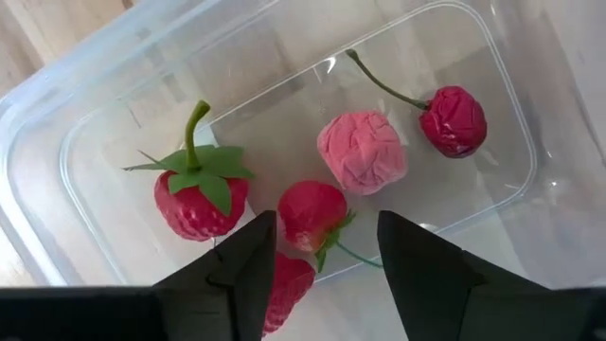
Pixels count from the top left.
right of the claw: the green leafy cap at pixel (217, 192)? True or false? False.
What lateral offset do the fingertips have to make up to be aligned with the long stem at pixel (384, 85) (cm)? Right: 2.0 cm.
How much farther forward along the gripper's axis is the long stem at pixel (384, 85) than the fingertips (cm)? 2.5 cm.
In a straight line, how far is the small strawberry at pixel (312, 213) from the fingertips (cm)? 0.9 cm.
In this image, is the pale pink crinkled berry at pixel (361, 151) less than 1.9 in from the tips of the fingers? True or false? True.
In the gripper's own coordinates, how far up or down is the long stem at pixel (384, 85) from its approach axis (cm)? Up: 4.7 cm.
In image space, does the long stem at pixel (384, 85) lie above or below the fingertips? Above.
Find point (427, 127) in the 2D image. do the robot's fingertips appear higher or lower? Lower.
